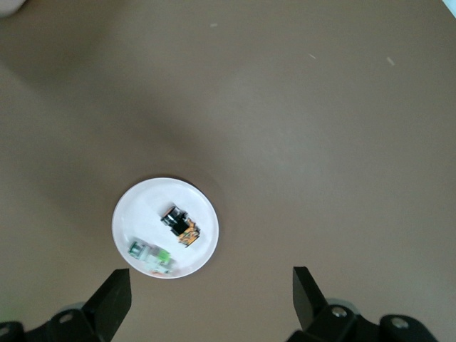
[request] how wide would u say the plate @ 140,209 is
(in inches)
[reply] 7.2 inches
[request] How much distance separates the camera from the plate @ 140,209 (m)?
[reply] 0.478 metres
